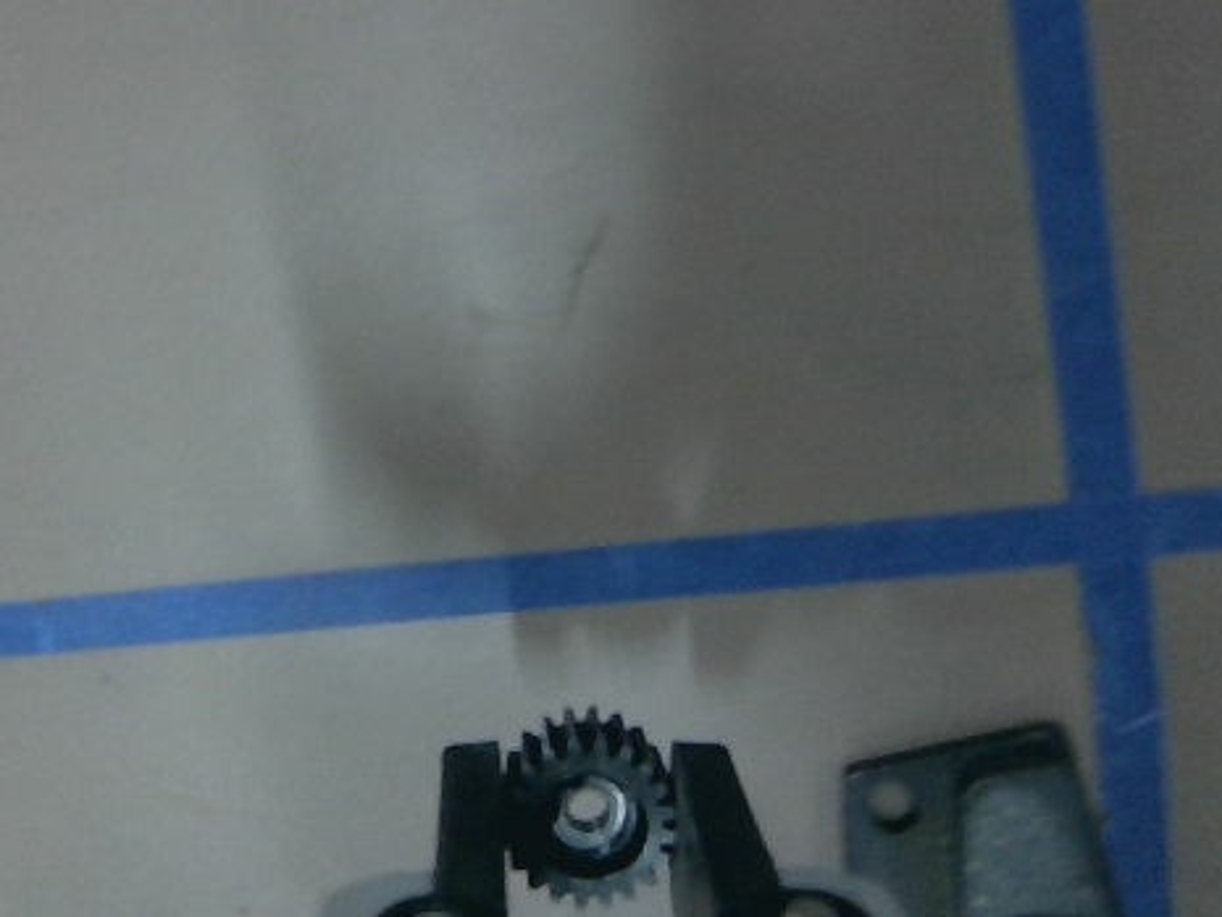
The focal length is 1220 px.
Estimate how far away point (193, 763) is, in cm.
20.7
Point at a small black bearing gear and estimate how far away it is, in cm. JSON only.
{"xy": [592, 813], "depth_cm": 14.3}
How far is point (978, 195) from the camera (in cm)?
17.3
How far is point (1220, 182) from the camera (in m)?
0.169
